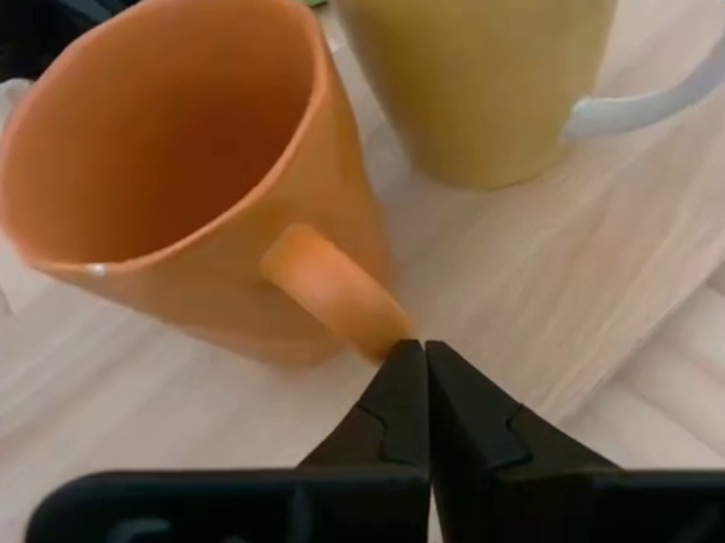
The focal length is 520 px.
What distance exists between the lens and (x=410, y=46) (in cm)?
14.6

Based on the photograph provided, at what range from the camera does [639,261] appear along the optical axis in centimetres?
17.6

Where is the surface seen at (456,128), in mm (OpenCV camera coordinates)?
(32, -49, 174)

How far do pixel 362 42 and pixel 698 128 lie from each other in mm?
137

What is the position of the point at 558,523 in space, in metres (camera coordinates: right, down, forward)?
(0.017, 0.022, 0.044)

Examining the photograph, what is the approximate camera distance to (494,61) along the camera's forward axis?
0.477 feet

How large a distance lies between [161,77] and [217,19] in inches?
1.08

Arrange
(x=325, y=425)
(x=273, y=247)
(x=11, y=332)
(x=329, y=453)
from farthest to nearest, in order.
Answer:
(x=11, y=332)
(x=325, y=425)
(x=273, y=247)
(x=329, y=453)

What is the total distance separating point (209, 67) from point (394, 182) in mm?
93

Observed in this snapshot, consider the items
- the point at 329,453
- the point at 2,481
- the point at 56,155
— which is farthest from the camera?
the point at 2,481

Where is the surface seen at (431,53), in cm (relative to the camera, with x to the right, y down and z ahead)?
(2.0, -6.2, 14.6)

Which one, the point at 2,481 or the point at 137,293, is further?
the point at 2,481

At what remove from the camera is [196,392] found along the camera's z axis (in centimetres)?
20.1

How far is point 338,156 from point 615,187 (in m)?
0.125

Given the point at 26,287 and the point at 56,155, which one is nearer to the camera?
the point at 56,155

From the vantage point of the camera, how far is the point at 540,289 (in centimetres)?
18.2

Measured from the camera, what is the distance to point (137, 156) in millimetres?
163

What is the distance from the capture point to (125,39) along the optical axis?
0.143m

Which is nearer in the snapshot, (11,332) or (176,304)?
(176,304)

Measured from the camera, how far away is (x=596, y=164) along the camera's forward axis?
199 mm

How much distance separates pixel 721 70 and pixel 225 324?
0.459 ft

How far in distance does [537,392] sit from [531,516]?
0.124 meters

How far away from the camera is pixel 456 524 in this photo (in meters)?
0.077
